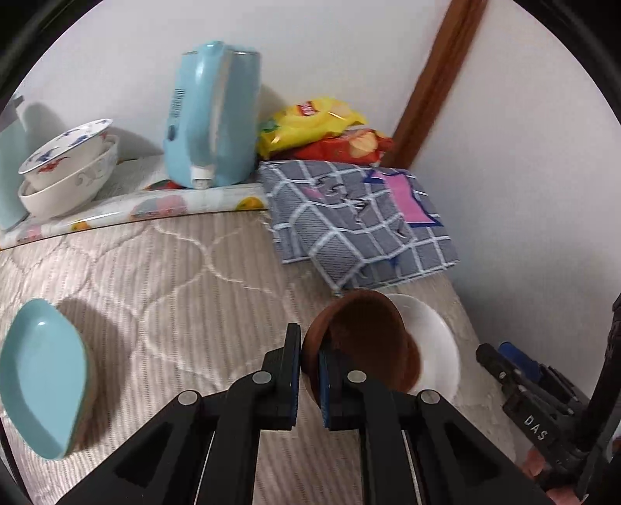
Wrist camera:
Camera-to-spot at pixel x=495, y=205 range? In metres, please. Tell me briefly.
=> Somewhere near 0.335 m.
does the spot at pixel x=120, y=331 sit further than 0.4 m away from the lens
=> no
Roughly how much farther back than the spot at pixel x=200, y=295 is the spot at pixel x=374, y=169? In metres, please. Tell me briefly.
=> 0.095 m more distance.
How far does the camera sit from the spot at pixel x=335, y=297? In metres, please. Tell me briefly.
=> Approximately 0.268 m.
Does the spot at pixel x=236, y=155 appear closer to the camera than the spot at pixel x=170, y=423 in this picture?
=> no
